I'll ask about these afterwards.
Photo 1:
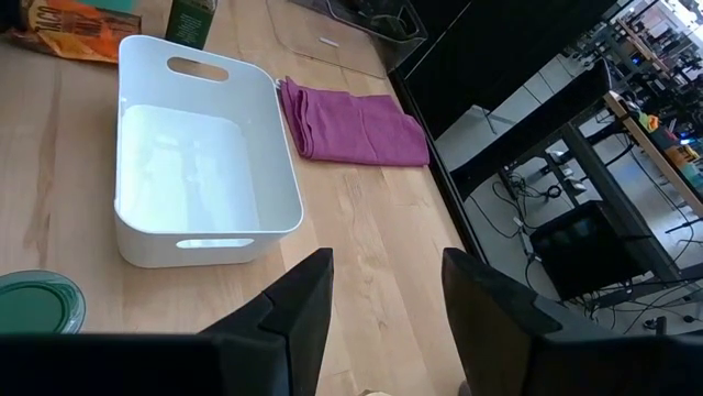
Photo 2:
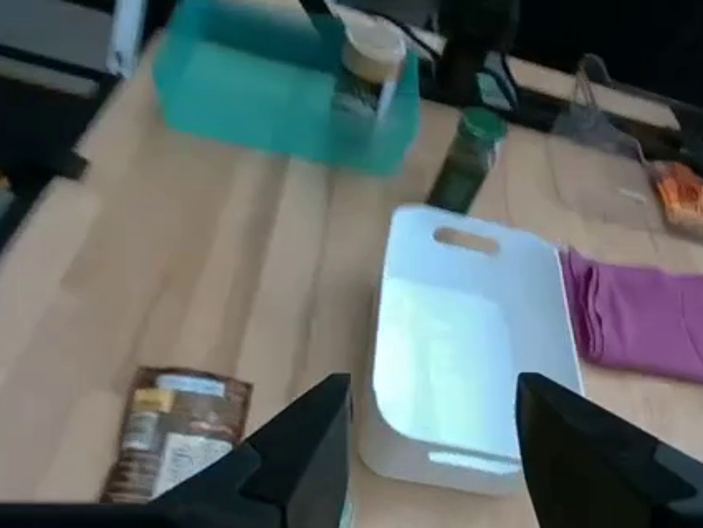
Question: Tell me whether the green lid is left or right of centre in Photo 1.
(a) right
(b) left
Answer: b

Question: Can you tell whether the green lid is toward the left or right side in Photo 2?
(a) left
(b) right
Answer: b

